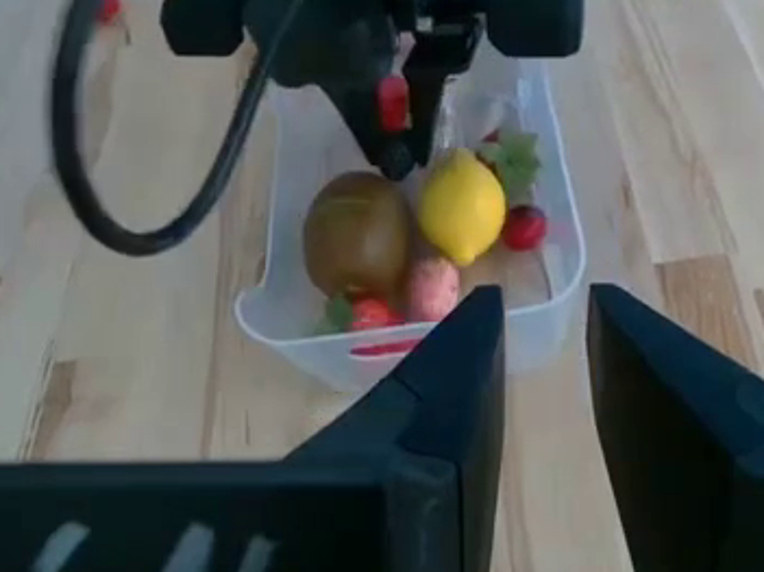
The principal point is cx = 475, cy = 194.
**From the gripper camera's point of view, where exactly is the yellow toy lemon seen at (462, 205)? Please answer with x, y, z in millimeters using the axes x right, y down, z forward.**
(-10, 5, 323)

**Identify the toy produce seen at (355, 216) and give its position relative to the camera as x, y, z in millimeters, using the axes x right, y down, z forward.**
(-59, 10, 326)

